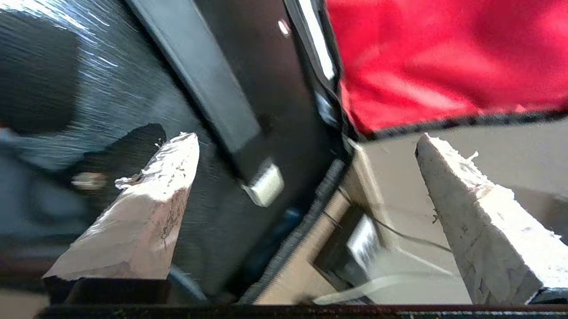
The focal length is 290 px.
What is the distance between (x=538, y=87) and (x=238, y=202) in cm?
24.0

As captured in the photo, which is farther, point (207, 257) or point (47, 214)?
point (207, 257)

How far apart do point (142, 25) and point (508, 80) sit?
0.252 metres

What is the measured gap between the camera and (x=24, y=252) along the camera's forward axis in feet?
0.421

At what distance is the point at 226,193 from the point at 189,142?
3.62 inches

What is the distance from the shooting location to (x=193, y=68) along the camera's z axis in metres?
0.155

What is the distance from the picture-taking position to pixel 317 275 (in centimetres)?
59.9

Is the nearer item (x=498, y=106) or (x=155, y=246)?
(x=155, y=246)

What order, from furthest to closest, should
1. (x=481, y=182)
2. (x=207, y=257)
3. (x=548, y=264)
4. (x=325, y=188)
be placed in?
(x=325, y=188) > (x=207, y=257) > (x=481, y=182) > (x=548, y=264)

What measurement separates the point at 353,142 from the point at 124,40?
0.210m

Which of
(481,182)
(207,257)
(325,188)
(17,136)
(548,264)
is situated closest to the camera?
(548,264)

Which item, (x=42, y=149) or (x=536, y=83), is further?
(x=536, y=83)

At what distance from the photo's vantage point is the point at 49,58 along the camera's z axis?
118 mm

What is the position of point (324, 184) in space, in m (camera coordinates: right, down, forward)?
(0.037, 0.022, 0.274)

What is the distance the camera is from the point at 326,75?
0.245m

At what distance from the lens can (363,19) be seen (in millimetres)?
217

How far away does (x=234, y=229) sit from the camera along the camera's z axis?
210 millimetres

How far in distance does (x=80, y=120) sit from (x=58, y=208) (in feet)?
0.147

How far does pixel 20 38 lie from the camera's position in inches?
4.35

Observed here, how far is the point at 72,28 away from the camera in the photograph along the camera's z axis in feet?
0.394

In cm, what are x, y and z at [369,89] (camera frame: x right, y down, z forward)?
(7.5, -6.4, 25.4)

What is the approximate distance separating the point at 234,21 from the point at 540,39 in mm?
202

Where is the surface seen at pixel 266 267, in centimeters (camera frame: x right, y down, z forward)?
(-1.6, 8.9, 23.7)
